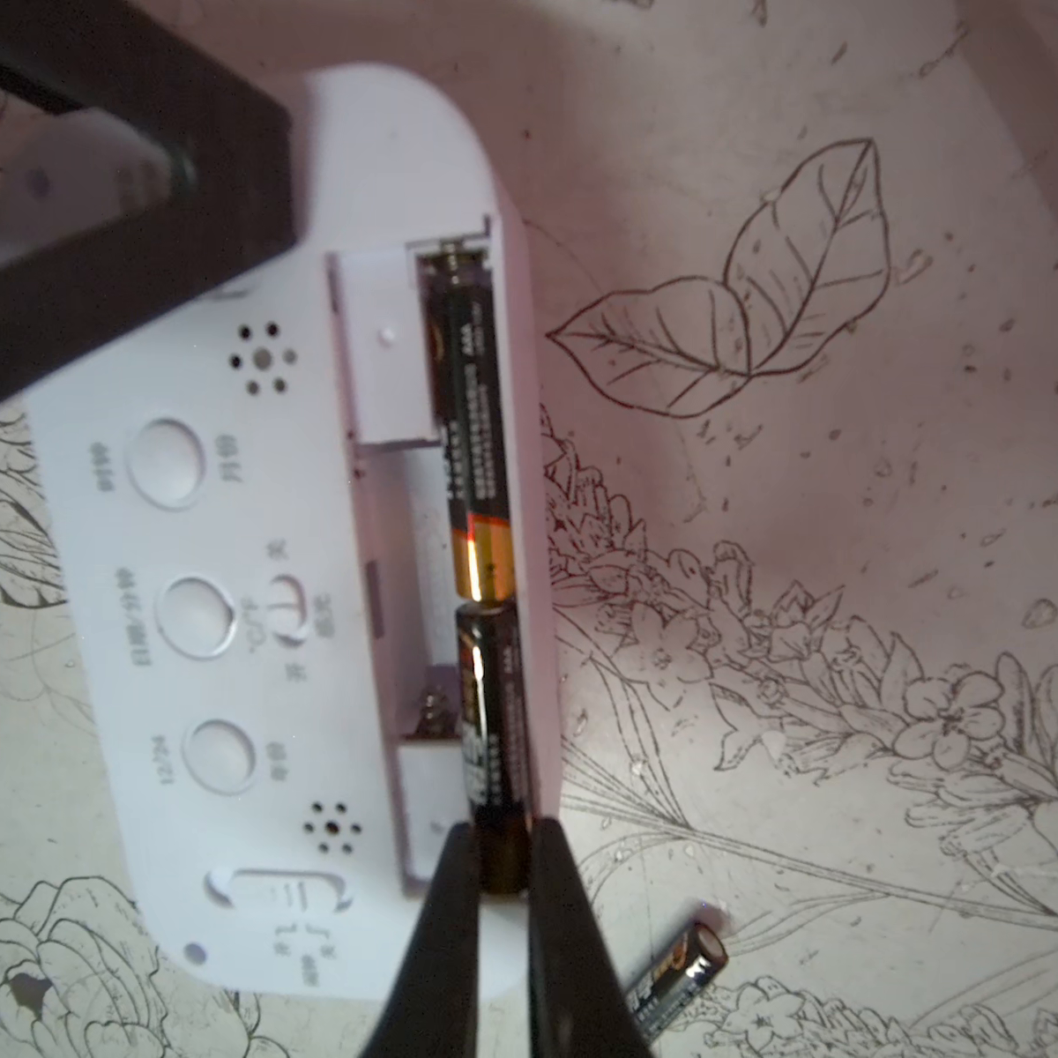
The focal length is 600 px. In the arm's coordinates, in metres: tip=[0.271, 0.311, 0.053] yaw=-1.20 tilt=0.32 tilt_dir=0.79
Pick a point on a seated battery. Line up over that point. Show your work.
Seated battery: at (474, 414)
Going straight down, the gripper lands at: (532, 712)
Gap right in the image: about -0.006 m
Gap up in the image: about 0.065 m
Image right, in the arm's axes = (cos(yaw), sin(yaw)) = (cos(-1.20), sin(-1.20)) = (0.362, -0.932)
Image up, in the arm's axes = (-sin(yaw), cos(yaw)) = (0.932, 0.362)
Move = gap right * image right + gap up * image up = -0.006 * (0.362, -0.932) + 0.065 * (0.932, 0.362) = (0.058, 0.029) m
New position = tip + move = (0.271, 0.311) + (0.058, 0.029) = (0.329, 0.340) m
Distance to move = sqrt(0.058^2 + 0.029^2) = 0.065 m
Lined up before moving (within 0.02 m)? 0.065 >= 0.02, so no
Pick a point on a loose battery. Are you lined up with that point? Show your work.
Loose battery: at (674, 974)
Going straight down, the gripper lands at: (532, 712)
Gap right in the image: about 0.036 m
Gap up in the image: about -0.057 m
Image right, in the arm's axes = (cos(yaw), sin(yaw)) = (cos(-1.20), sin(-1.20)) = (0.362, -0.932)
Image up, in the arm's axes = (-sin(yaw), cos(yaw)) = (0.932, 0.362)
Move = gap right * image right + gap up * image up = 0.036 * (0.362, -0.932) + (-0.057) * (0.932, 0.362) = (-0.040, -0.054) m
New position = tip + move = (0.271, 0.311) + (-0.040, -0.054) = (0.231, 0.257) m
Distance to move = sqrt((-0.040)^2 + (-0.054)^2) = 0.067 m
Lined up (within 0.02 m)? 0.067 >= 0.02, so no
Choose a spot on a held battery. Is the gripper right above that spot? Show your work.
Held battery: at (495, 733)
Going straight down, the gripper lands at: (532, 712)
Gap right in the image: about -0.002 m
Gap up in the image: about 0.020 m (measured parallel to the ground, though from here the point appears below the landing spot)
Image right, in the arm's axes = (cos(yaw), sin(yaw)) = (cos(-1.20), sin(-1.20)) = (0.362, -0.932)
Image up, in the arm's axes = (-sin(yaw), cos(yaw)) = (0.932, 0.362)
Move = gap right * image right + gap up * image up = -0.002 * (0.362, -0.932) + 0.020 * (0.932, 0.362) = (0.018, 0.009) m
New position = tip + move = (0.271, 0.311) + (0.018, 0.009) = (0.289, 0.320) m
Distance to move = sqrt(0.018^2 + 0.009^2) = 0.02012 m
Lined up (within 0.02 m)? 0.02012 >= 0.02, so no
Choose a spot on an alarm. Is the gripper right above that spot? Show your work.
Alarm: at (220, 549)
Going straight down, the gripper lands at: (532, 712)
Gap right in the image: about -0.043 m
Gap up in the image: about 0.046 m
Image right, in the arm's axes = (cos(yaw), sin(yaw)) = (cos(-1.20), sin(-1.20)) = (0.362, -0.932)
Image up, in the arm's axes = (-sin(yaw), cos(yaw)) = (0.932, 0.362)
Move = gap right * image right + gap up * image up = -0.043 * (0.362, -0.932) + 0.046 * (0.932, 0.362) = (0.027, 0.057) m
New position = tip + move = (0.271, 0.311) + (0.027, 0.057) = (0.298, 0.368) m
Distance to move = sqrt(0.027^2 + 0.057^2) = 0.063 m
Lined up (within 0.02 m)? 0.063 >= 0.02, so no
